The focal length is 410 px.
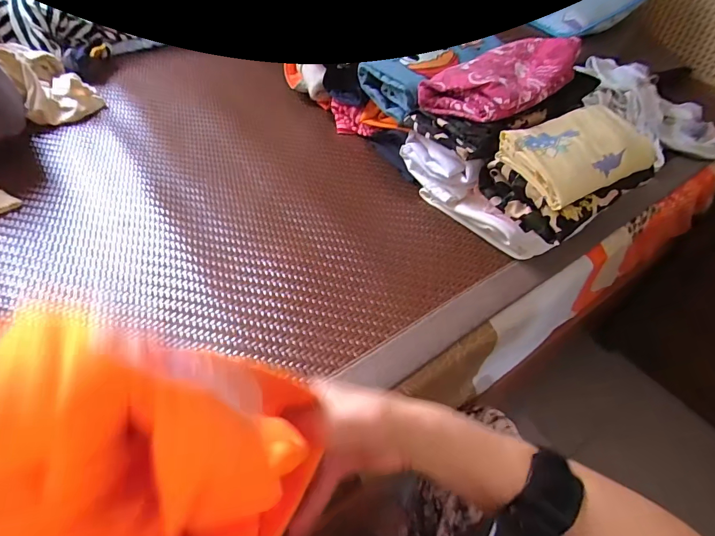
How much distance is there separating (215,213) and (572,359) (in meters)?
1.22

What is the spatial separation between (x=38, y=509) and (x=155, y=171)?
60.7 centimetres

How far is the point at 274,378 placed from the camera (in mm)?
246

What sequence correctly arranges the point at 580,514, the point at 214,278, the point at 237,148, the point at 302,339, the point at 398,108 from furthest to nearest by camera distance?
the point at 237,148
the point at 398,108
the point at 214,278
the point at 302,339
the point at 580,514

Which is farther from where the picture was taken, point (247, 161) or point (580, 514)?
point (247, 161)

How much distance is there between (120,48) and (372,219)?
71.4 cm

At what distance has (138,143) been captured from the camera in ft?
2.17

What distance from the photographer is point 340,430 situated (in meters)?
0.28

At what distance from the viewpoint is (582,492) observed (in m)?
0.28

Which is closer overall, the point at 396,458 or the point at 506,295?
the point at 396,458

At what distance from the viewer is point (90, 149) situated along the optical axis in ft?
2.10

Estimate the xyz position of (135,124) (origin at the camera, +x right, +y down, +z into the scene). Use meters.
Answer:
(-0.374, -0.241, 0.700)

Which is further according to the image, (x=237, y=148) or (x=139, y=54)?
(x=139, y=54)

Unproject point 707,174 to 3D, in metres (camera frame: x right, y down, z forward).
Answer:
(0.612, -0.163, 0.722)

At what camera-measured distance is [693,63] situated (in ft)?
3.55

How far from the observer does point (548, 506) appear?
0.914ft

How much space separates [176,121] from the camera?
28.45 inches

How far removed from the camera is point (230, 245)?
0.53 meters

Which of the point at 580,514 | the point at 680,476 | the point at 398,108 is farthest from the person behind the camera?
the point at 680,476

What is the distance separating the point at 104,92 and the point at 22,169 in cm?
23.5

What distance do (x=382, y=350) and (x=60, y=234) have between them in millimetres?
426

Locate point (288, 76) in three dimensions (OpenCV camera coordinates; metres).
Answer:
(-0.135, -0.378, 0.817)

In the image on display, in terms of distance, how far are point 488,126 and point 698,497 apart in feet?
4.18
